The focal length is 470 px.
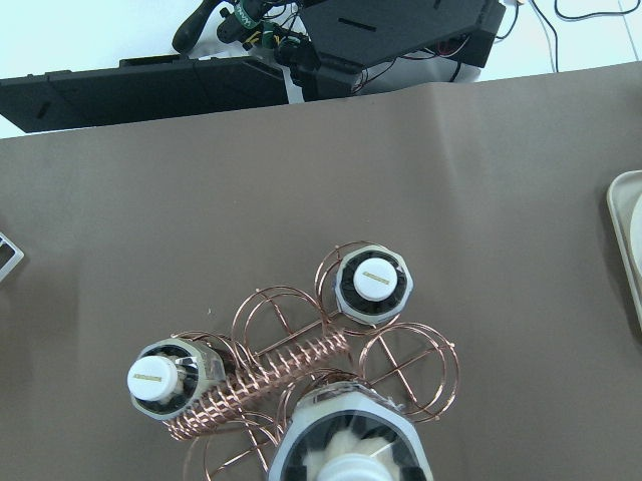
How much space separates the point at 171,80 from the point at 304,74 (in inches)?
6.83

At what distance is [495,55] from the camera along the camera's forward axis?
72.9cm

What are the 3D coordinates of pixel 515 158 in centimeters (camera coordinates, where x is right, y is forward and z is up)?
(24.1, 58.0, 10.5)

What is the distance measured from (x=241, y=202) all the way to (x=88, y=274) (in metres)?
0.205

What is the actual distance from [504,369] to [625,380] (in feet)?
0.429

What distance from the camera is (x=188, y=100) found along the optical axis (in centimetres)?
64.0

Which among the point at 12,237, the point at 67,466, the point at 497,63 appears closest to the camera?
the point at 67,466

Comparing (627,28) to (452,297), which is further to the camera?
(627,28)

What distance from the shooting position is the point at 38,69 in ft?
2.452

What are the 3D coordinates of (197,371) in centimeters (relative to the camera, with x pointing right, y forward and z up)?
(-9.2, 34.5, -9.5)

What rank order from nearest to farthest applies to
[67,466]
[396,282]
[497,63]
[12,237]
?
[396,282] → [67,466] → [12,237] → [497,63]

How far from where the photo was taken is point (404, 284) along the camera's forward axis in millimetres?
358

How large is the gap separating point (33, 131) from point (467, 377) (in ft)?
2.257

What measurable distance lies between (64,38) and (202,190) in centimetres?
41.9

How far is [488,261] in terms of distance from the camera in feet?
1.804

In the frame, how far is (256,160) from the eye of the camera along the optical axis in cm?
59.7

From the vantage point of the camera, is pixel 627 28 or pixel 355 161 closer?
pixel 355 161

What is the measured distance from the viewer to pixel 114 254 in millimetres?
575

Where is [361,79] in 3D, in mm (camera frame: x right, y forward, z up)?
(60, 693, 243)

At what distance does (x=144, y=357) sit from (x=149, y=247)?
27.1 centimetres

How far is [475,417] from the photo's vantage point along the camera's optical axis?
0.508 meters

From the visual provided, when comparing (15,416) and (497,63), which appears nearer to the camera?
(15,416)

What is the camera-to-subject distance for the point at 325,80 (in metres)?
0.612
